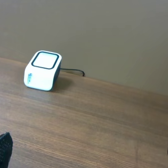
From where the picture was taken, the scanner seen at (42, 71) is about 48.5 centimetres away.
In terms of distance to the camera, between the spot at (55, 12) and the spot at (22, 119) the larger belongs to the spot at (55, 12).
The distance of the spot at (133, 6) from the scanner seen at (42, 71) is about 34.9 centimetres.
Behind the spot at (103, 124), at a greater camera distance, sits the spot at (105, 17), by 14.1 centimetres.
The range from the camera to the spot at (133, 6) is 50.7 centimetres.
